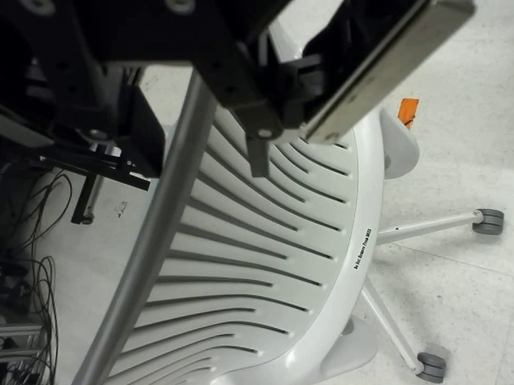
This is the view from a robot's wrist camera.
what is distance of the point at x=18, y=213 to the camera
78.8 inches
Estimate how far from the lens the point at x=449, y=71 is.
42.6 inches
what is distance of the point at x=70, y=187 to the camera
76.1 inches
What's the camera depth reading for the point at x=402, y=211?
41.7 inches
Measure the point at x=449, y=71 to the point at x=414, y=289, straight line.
24.0 inches
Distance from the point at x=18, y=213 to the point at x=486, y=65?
82.3 inches
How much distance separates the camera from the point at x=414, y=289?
39.3 inches
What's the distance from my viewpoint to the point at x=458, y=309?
36.7 inches
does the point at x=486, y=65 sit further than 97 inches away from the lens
no
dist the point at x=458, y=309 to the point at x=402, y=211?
11.0 inches
